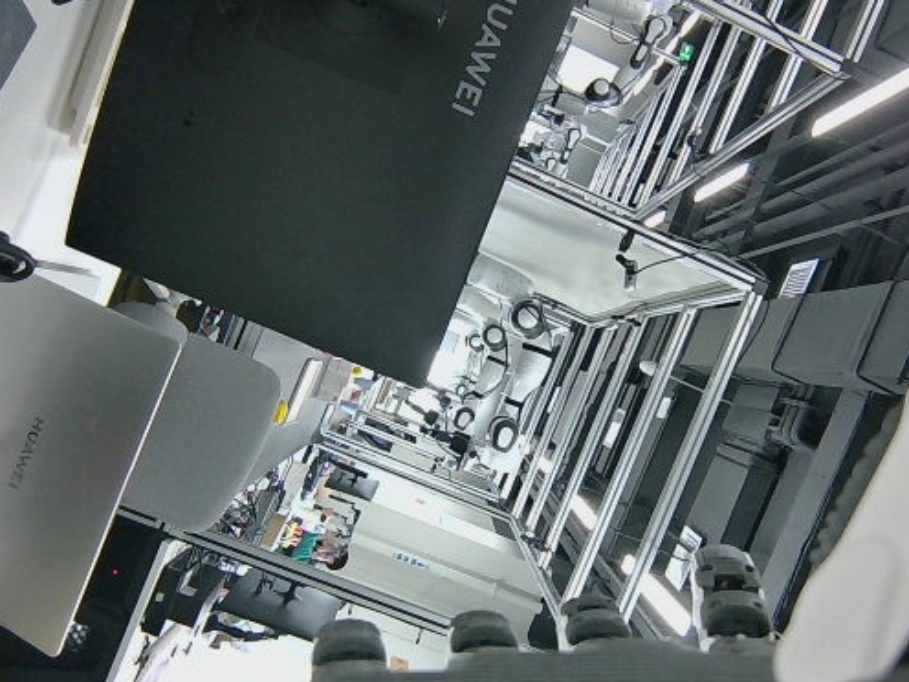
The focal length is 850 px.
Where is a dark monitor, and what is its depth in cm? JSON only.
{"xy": [299, 153], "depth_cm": 66.4}
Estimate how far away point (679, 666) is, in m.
0.11
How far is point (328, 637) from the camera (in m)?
0.15
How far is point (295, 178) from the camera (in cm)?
66.8
